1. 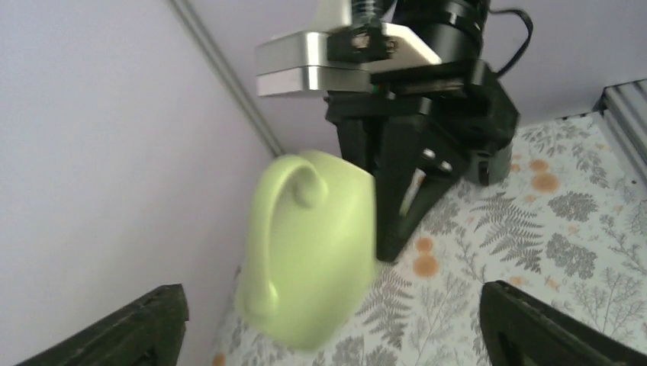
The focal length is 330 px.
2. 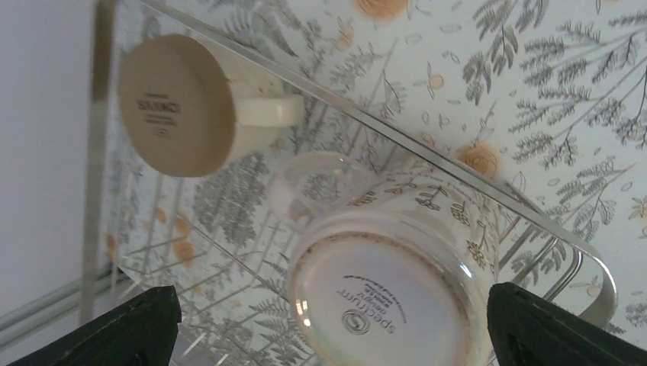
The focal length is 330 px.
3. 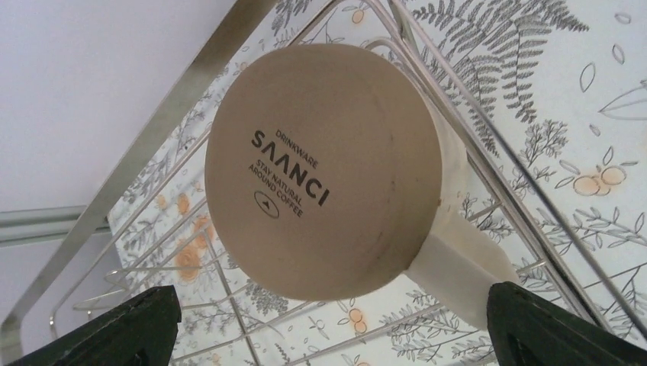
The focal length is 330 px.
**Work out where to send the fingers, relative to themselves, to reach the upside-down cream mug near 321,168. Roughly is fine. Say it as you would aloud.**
zero centimetres left, then three centimetres up, then two centimetres forward

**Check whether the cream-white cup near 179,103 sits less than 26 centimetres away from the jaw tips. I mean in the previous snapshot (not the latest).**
yes

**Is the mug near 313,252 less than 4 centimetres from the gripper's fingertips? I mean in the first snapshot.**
no

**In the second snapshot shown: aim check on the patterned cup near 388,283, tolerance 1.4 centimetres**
no

